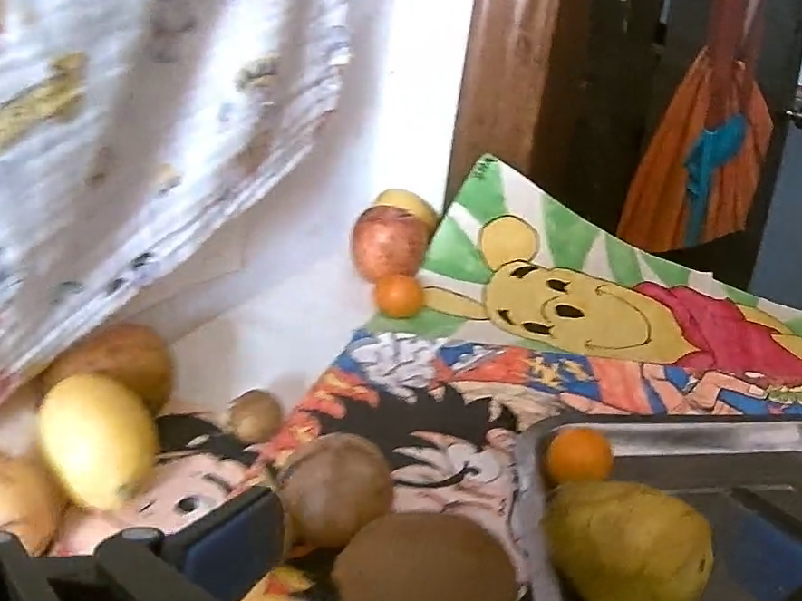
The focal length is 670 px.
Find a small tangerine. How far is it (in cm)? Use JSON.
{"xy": [400, 295], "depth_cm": 47.6}
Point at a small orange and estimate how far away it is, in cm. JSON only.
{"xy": [581, 456], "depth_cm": 32.1}
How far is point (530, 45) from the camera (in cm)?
56.0
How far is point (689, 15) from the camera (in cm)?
86.8
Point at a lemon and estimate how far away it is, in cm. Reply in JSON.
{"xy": [99, 441], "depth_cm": 23.6}
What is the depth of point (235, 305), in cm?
44.7
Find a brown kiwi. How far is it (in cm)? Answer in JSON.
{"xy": [427, 586], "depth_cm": 21.4}
